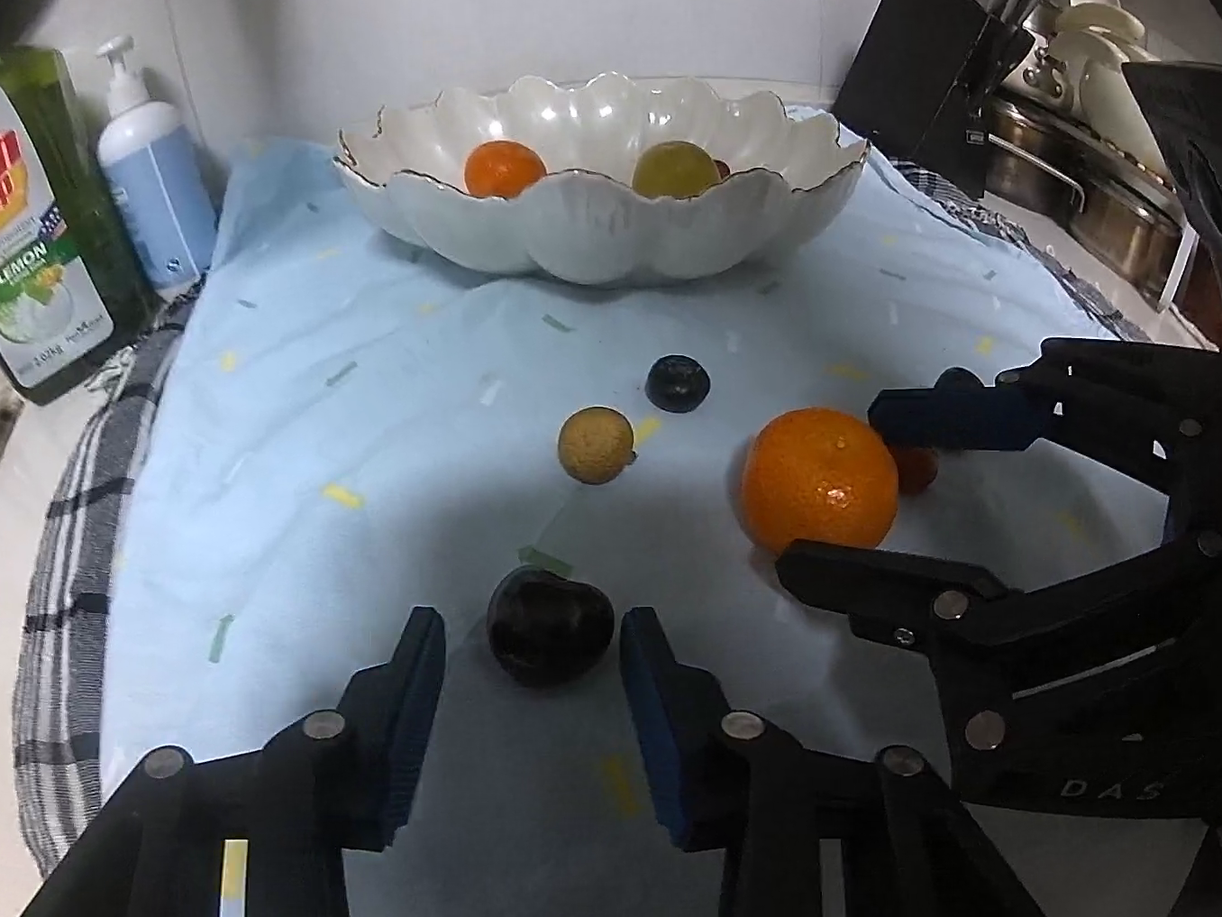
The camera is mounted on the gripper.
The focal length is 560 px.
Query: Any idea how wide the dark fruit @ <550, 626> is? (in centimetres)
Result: Approx. 2.8 cm.
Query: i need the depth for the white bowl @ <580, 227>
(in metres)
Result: Approx. 0.181 m.
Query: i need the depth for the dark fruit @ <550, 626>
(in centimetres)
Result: Approx. 11.8 cm.
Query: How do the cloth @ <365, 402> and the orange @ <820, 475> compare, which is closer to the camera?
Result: The orange.
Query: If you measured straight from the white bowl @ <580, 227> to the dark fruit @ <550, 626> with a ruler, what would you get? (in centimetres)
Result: Approx. 13.7 cm.
